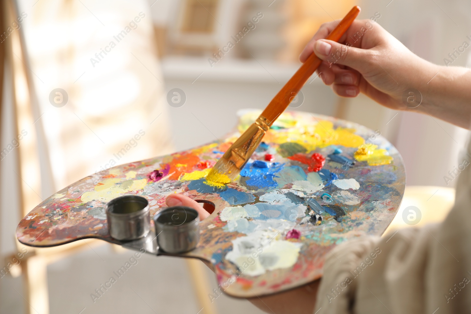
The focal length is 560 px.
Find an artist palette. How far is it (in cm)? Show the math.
Position in the image: (254, 207)
Edges: (19, 224), (404, 185)
Size in the image = sqrt((404 - 19)**2 + (224 - 185)**2) = 387 px
Physical size ~ 35.0 cm
Depth = focal length * physical size / size in the image = 560 * 35.0 / 387 = 50.6 cm
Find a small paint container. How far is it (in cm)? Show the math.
Position in the image: (177, 229)
Edges: (175, 253), (178, 206)
Size in the image = sqrt((178 - 175)**2 + (253 - 206)**2) = 47 px
Physical size ~ 3.8 cm
Depth = focal length * physical size / size in the image = 560 * 3.8 / 47 = 45.3 cm
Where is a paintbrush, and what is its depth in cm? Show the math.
Position in the image: (271, 113)
Edges: (215, 182), (359, 7)
Size in the image = sqrt((359 - 215)**2 + (182 - 7)**2) = 227 px
Physical size ~ 22.6 cm
Depth = focal length * physical size / size in the image = 560 * 22.6 / 227 = 55.8 cm
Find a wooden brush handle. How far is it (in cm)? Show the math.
Position in the image: (305, 71)
Edges: (267, 119), (358, 6)
Size in the image = sqrt((358 - 267)**2 + (119 - 6)**2) = 145 px
Physical size ~ 14.7 cm
Depth = focal length * physical size / size in the image = 560 * 14.7 / 145 = 56.8 cm
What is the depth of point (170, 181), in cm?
54.1
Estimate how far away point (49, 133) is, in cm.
70.3
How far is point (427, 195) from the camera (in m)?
0.743
